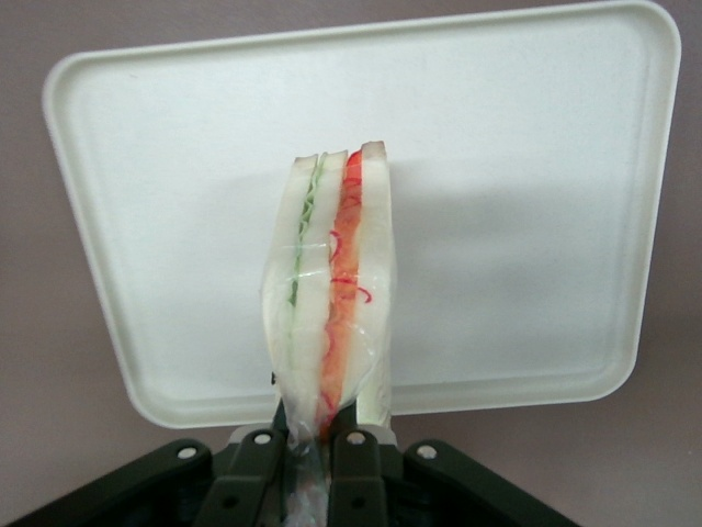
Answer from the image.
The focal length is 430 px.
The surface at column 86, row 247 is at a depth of 0.29 metres.
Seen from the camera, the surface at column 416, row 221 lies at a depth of 0.29 metres.
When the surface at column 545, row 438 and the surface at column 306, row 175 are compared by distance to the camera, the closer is the surface at column 306, row 175.
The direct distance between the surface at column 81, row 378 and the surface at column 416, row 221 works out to 0.28 metres.
